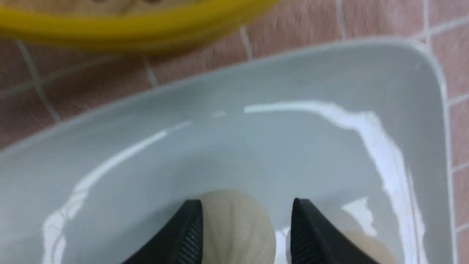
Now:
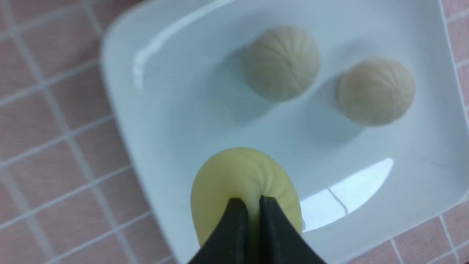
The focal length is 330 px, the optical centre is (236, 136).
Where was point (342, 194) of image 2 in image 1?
out of view
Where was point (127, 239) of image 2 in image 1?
out of view
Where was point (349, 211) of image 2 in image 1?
out of view
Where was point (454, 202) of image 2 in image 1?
out of view
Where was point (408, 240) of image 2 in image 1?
out of view
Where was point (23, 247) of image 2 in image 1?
out of view
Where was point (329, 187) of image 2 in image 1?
out of view
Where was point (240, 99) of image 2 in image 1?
hidden
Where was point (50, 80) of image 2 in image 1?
out of view
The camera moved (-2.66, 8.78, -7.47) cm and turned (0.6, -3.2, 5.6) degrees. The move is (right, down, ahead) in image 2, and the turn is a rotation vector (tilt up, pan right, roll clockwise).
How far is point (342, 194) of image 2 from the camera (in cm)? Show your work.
Same point in image 1: out of view, so can't triangulate
Depth ~ 27.4 cm
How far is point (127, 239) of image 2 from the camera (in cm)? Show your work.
Same point in image 1: out of view, so can't triangulate
Depth ~ 26.2 cm
